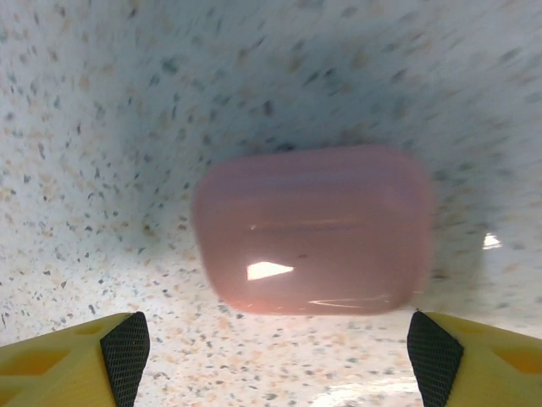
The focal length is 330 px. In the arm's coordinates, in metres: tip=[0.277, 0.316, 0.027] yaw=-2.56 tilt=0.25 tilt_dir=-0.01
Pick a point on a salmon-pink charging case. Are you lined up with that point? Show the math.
Salmon-pink charging case: at (317, 232)
Going straight down, the gripper lands at: (286, 301)
Error right in the picture ~ 0.009 m
Error up in the picture ~ 0.025 m
Picture right, in the arm's axes = (cos(yaw), sin(yaw)) = (cos(-2.56), sin(-2.56)) = (-0.836, -0.549)
Picture up, in the arm's axes = (-sin(yaw), cos(yaw)) = (0.549, -0.836)
Move = error right * picture right + error up * picture up = 0.009 * (-0.836, -0.549) + 0.025 * (0.549, -0.836) = (0.006, -0.026) m
Target = tip + move = (0.277, 0.316) + (0.006, -0.026) = (0.283, 0.290) m
Length of the move = sqrt(0.006**2 + (-0.026)**2) = 0.027 m
Lined up (within 0.02 m)? 0.027 >= 0.02, so no
